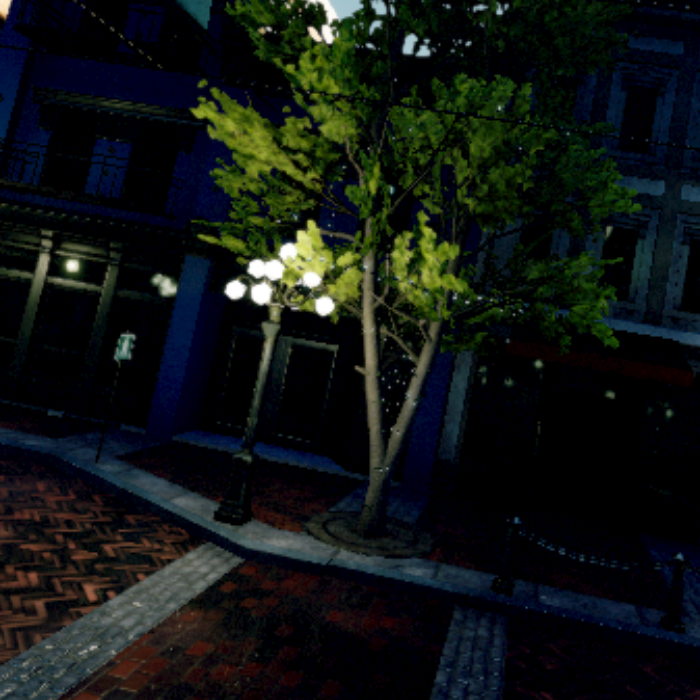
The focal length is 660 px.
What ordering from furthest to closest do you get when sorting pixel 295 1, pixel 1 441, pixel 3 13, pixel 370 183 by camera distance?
1. pixel 3 13
2. pixel 1 441
3. pixel 295 1
4. pixel 370 183

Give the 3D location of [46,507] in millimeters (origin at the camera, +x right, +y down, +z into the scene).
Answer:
(-3646, 1880, 9484)

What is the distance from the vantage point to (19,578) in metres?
7.37

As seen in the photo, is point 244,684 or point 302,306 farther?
point 302,306

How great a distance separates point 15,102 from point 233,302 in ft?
20.1

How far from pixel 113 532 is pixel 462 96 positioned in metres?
6.71

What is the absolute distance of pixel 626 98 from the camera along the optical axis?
39.8 ft

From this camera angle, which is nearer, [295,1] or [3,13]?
[295,1]

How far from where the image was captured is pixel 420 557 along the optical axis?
9.03 m

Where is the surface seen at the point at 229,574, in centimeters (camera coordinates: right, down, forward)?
(-121, 240, 804)

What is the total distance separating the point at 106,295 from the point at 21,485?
4.94 metres

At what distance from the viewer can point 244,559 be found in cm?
852

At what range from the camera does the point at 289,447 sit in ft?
46.7

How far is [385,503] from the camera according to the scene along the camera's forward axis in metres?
9.61

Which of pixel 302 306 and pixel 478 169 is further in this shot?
pixel 302 306

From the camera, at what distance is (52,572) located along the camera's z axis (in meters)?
7.60

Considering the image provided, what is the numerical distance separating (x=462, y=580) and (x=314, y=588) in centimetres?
178

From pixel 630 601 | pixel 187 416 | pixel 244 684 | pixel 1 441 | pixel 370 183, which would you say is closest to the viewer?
pixel 244 684

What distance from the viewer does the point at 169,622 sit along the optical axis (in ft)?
22.3

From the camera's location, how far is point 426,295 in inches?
322

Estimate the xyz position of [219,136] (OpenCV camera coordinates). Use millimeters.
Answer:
(-1664, -2876, 8989)

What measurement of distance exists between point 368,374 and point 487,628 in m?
3.59

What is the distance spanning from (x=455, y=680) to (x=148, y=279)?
405 inches
